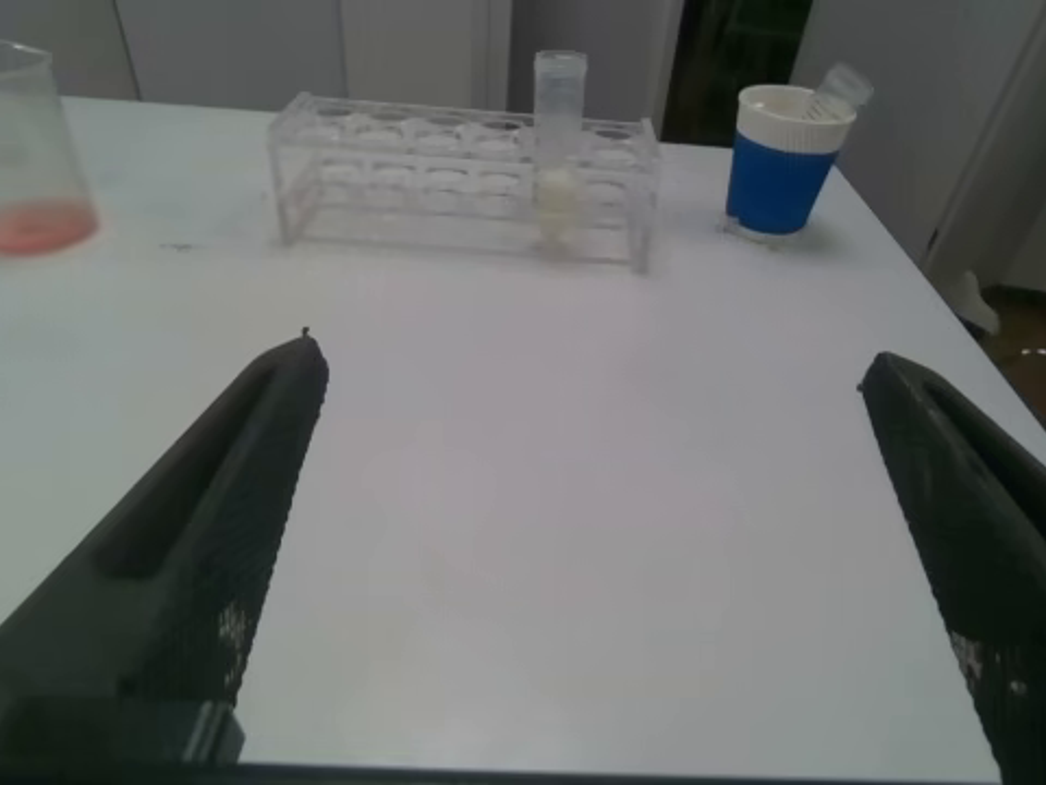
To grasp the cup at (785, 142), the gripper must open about 6 centimetres.
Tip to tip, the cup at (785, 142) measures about 10 centimetres.
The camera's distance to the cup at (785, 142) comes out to 45 centimetres.
